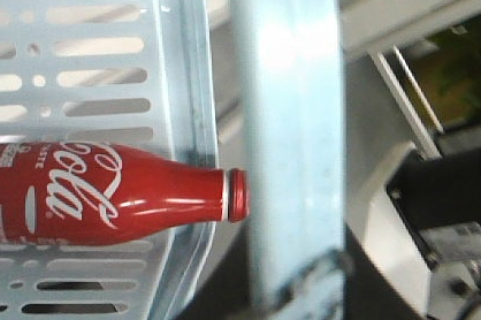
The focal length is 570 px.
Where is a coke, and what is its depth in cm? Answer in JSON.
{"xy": [76, 191], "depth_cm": 26.2}
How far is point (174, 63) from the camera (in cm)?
31.0
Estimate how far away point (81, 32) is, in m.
0.303
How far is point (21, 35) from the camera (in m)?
0.303
